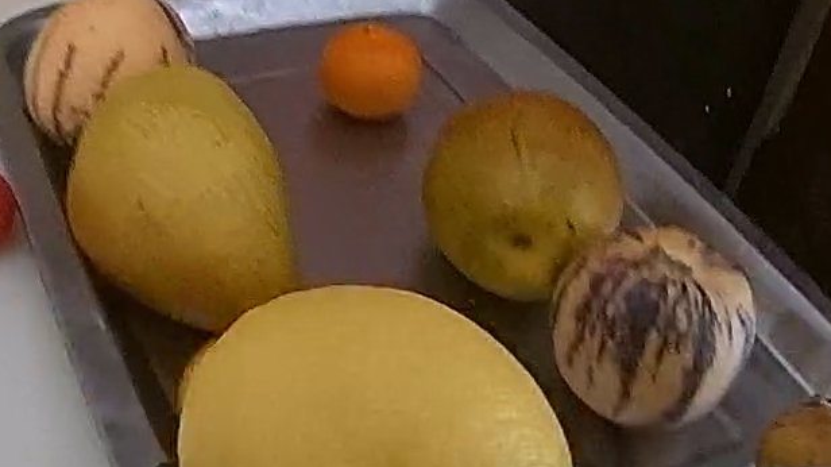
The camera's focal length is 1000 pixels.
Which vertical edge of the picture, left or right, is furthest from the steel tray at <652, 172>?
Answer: Left.
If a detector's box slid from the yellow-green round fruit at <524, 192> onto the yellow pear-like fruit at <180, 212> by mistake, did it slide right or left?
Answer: Left.
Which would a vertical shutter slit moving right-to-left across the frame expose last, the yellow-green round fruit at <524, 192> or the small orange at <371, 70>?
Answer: The small orange.
